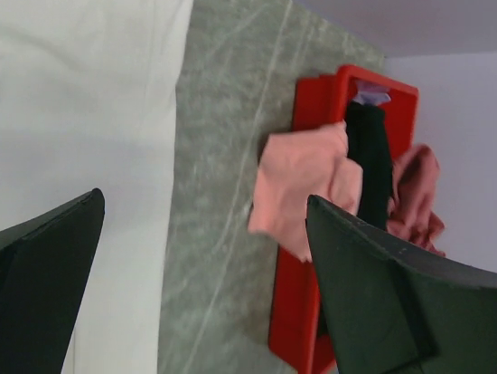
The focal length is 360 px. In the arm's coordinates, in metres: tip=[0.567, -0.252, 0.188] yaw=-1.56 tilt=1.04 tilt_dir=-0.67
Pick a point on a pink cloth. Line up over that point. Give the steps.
Pink cloth: pixel (304, 163)
Spot straight below the gripper: (45, 158)
Gap right in the picture ≈ 0.274 m
Gap up in the picture ≈ -0.026 m
Picture right, in the arm's axes = (cos(yaw), sin(yaw)) = (cos(-1.56), sin(-1.56)) = (0.011, -1.000)
Picture up, in the arm's axes = (-sin(yaw), cos(yaw)) = (1.000, 0.011)
Move = gap right · picture right + gap up · picture up = 0.274 · (0.011, -1.000) + (-0.026) · (1.000, 0.011) = (-0.023, -0.274) m
Goal = tip + move = (0.567, -0.252) + (-0.023, -0.274) = (0.544, -0.526) m
Distance to move = √((-0.023)² + (-0.274)²) = 0.275 m
Lined up to begin with (within 0.02 m)? 0.275 ≥ 0.02, so no
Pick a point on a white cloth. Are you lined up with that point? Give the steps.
White cloth: pixel (57, 36)
Spot straight below the gripper: (45, 158)
Gap right in the picture ≈ 0.012 m
Gap up in the picture ≈ 0.090 m
Picture right, in the arm's axes = (cos(yaw), sin(yaw)) = (cos(-1.56), sin(-1.56)) = (0.011, -1.000)
Picture up, in the arm's axes = (-sin(yaw), cos(yaw)) = (1.000, 0.011)
Move = gap right · picture right + gap up · picture up = 0.012 · (0.011, -1.000) + 0.090 · (1.000, 0.011) = (0.090, -0.011) m
Goal = tip + move = (0.567, -0.252) + (0.090, -0.011) = (0.657, -0.263) m
Distance to move = √(0.090² + (-0.011)²) = 0.091 m
Lined up (within 0.02 m)? 0.091 ≥ 0.02, so no
